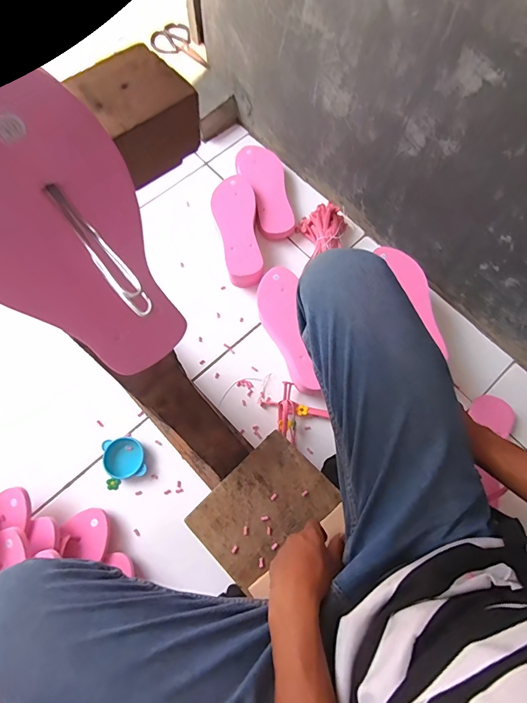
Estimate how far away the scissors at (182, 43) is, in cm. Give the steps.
Opposite edges: (150, 45), (207, 63)
Actual span parallel to the image plane ≈ 15.3 cm
Span in the image = √((207 − 150)² + (63 − 45)²) = 60 px
Focal length ≈ 390 px
Distance = focal length × actual span / span in the image = 390 × 15.3 / 60 = 99.5 cm
